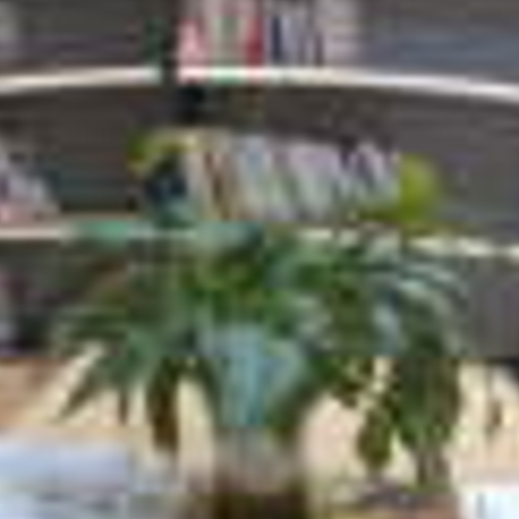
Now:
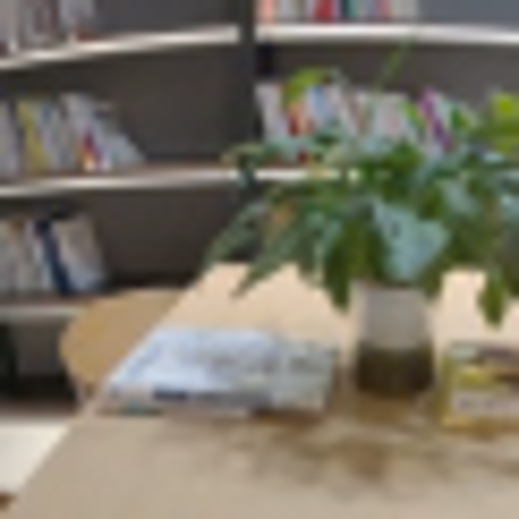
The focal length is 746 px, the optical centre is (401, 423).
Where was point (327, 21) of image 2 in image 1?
[256, 62]
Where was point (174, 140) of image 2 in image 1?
[91, 189]
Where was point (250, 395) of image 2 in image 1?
out of view
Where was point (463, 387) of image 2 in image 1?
out of view
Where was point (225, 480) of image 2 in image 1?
out of view
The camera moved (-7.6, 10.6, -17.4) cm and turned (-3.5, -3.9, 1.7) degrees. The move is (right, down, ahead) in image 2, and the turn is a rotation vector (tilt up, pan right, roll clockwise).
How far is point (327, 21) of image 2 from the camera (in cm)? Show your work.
Match in image 1: (256, 62)
Lens distortion: too large to triangulate
Depth by eye ≈ 191.8 cm
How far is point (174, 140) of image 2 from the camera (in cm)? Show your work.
Match in image 1: (91, 189)
Lens distortion: too large to triangulate
Depth by eye ≈ 222.2 cm
